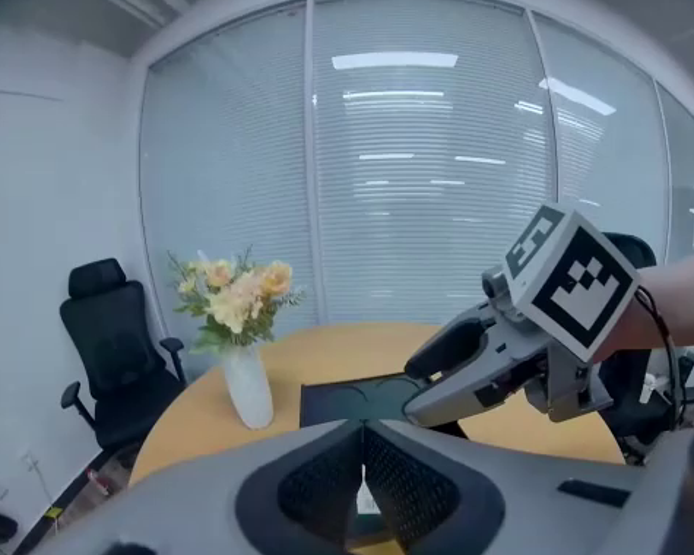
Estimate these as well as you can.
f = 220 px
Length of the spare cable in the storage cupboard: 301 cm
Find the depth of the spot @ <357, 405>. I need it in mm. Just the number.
324

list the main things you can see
A vase of flowers, a round table, a dark flat object on it, black office chairs, glass panels with blinds, two grippers, a cube with black and white markers, and part of someone's arm.

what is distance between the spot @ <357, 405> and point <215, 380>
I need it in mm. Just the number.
445

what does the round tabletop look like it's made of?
Light wood or wood laminate

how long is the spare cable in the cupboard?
The spare cable in the cupboard is 301 cm long.

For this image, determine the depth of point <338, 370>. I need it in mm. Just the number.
554

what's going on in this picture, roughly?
A gripper's-eye view of an office room where someone's arm is next to a second gripper with a marker cube, over a round table with a vase of flowers.

